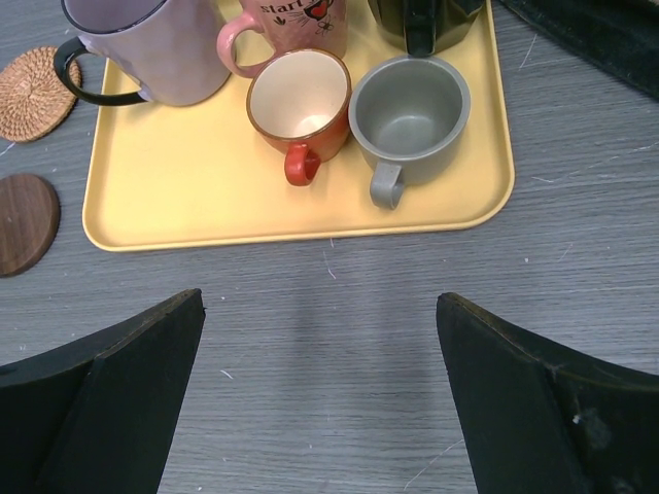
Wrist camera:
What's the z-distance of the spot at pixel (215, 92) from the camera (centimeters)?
32.1 centimeters
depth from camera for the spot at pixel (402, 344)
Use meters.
0.245 meters
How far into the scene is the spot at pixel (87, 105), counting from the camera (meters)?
0.352 meters
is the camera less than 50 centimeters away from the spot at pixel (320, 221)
yes
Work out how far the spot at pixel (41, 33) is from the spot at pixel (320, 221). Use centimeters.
35.2 centimeters
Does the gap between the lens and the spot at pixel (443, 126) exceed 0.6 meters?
no
